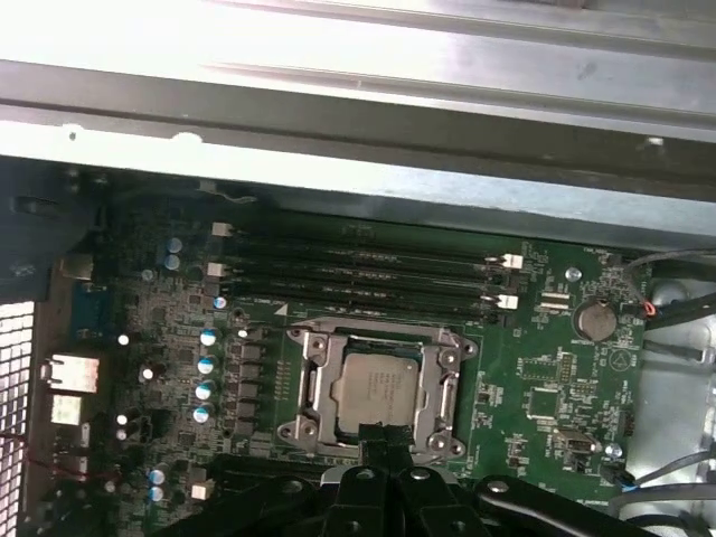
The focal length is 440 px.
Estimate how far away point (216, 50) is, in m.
0.258
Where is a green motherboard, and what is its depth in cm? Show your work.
Pixel: (543, 313)
Edge pixels: (123, 368), (641, 336)
Span in the image = √((641 − 123)² + (368 − 336)²) = 519 px
Physical span ≈ 28.9 cm
Distance from the camera = focal length × physical span ÷ span in the image = 440 × 28.9 ÷ 519 = 24.5 cm
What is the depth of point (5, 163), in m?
0.141
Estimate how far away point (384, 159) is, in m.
0.090
